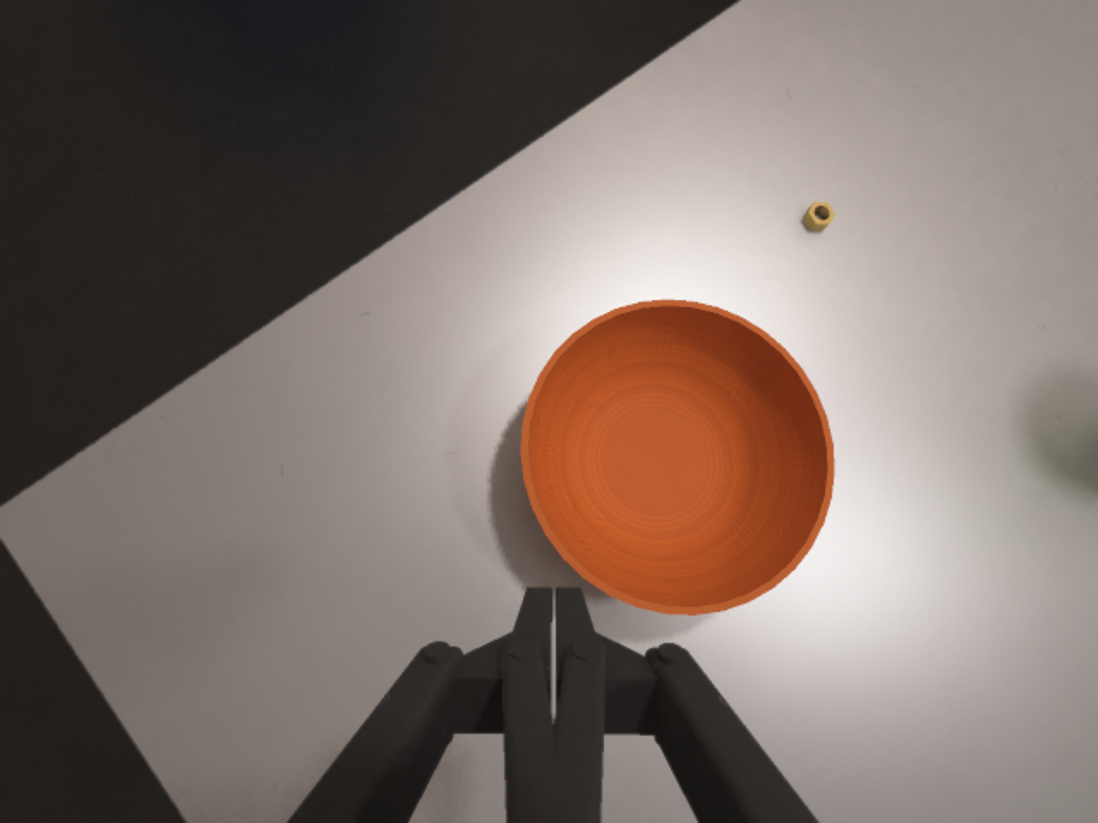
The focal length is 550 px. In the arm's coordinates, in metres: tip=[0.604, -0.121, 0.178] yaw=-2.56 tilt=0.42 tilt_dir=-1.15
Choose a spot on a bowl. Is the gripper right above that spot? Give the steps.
Bowl: pixel (678, 456)
Spot straight below the gripper: (534, 570)
Error right in the image ≈ 0.069 m
Error up in the image ≈ 0.052 m
Image right, in the arm's axes = (cos(yaw), sin(yaw)) = (cos(-2.56), sin(-2.56)) = (-0.836, -0.549)
Image up, in the arm's axes = (-sin(yaw), cos(yaw)) = (0.549, -0.836)
Move = error right × image right + error up × image up = 0.069 × (-0.836, -0.549) + 0.052 × (0.549, -0.836) = (-0.029, -0.081) m
Target = tip + move = (0.604, -0.121) + (-0.029, -0.081) = (0.575, -0.202) m
Distance to move = √((-0.029)² + (-0.081)²) = 0.086 m
Lined up (within 0.02 m)? 0.086 ≥ 0.02, so no
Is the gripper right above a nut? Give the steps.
Nut: pixel (822, 211)
Spot straight below the gripper: (534, 570)
Error right in the image ≈ 0.154 m
Error up in the image ≈ 0.186 m
Image right, in the arm's axes = (cos(yaw), sin(yaw)) = (cos(-2.56), sin(-2.56)) = (-0.836, -0.549)
Image up, in the arm's axes = (-sin(yaw), cos(yaw)) = (0.549, -0.836)
Move = error right × image right + error up × image up = 0.154 × (-0.836, -0.549) + 0.186 × (0.549, -0.836) = (-0.027, -0.240) m
Target = tip + move = (0.604, -0.121) + (-0.027, -0.240) = (0.577, -0.361) m
Distance to move = √((-0.027)² + (-0.240)²) = 0.242 m
Lined up (within 0.02 m)? 0.242 ≥ 0.02, so no
